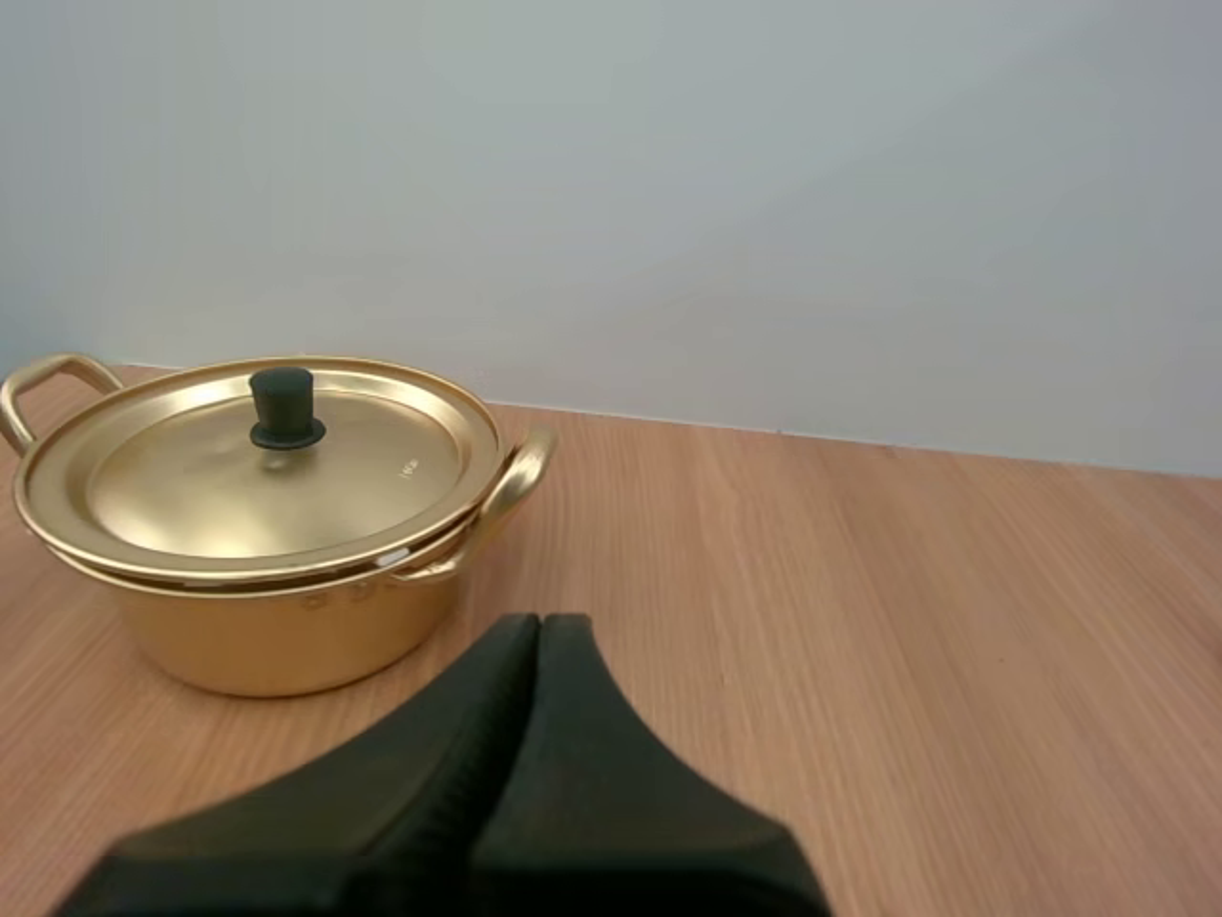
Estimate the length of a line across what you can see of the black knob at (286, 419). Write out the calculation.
Actual span ~ 3.3 cm
Endpoints: (285, 367), (288, 451)
Apparent span = sqrt((288 - 285)**2 + (451 - 367)**2) = 84 px
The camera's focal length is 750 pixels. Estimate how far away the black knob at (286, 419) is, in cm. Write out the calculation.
Distance from the camera = focal length * actual span / apparent span = 750 * 3.3 / 84 = 29.5 cm
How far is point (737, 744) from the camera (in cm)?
28.1
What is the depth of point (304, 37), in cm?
38.7
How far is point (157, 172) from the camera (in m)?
0.42
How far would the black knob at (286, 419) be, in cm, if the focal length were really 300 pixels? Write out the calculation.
Distance from the camera = focal length * actual span / apparent span = 300 * 3.3 / 84 = 11.8 cm
